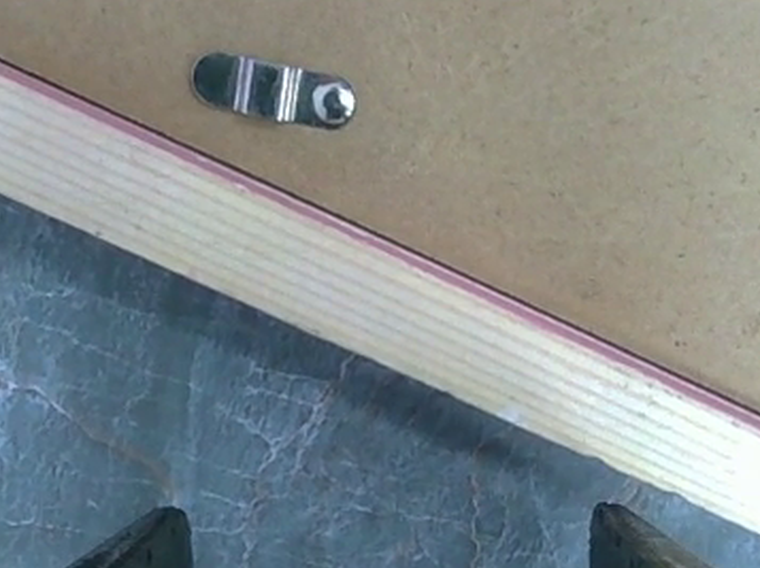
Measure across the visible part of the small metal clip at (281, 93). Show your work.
True size: about 2.3 cm
Endpoints: (192, 74), (355, 109)
Size in pixels = sqrt((355 - 192)^2 + (109 - 74)^2) = 167 px
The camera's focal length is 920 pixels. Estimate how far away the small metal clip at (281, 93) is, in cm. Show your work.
Distance from the camera = focal length * true size / size in pixels = 920 * 2.3 / 167 = 12.7 cm
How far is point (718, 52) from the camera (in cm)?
12.8
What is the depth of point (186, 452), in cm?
16.2
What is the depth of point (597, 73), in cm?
12.9
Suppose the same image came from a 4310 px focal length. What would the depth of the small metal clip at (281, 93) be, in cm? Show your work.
Distance from the camera = focal length * true size / size in pixels = 4310 * 2.3 / 167 = 59.4 cm
